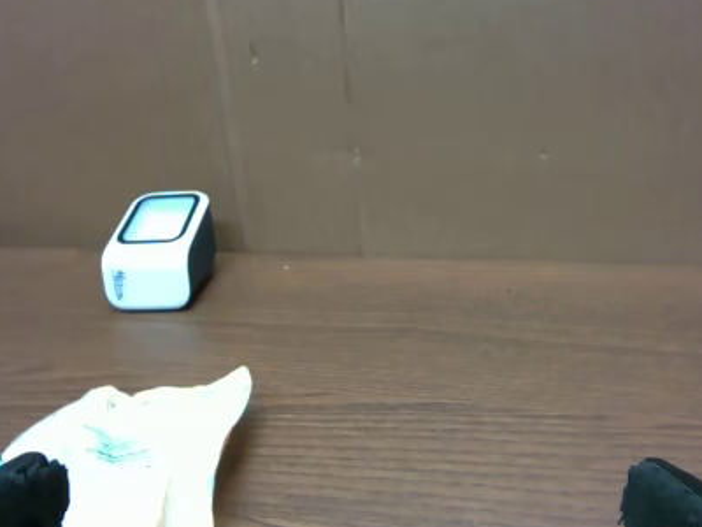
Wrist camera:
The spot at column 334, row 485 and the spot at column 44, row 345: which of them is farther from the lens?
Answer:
The spot at column 44, row 345
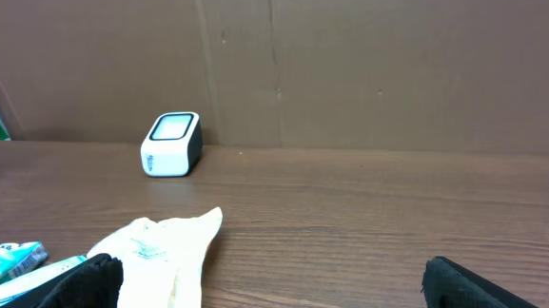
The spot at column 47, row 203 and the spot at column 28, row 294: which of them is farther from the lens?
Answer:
The spot at column 47, row 203
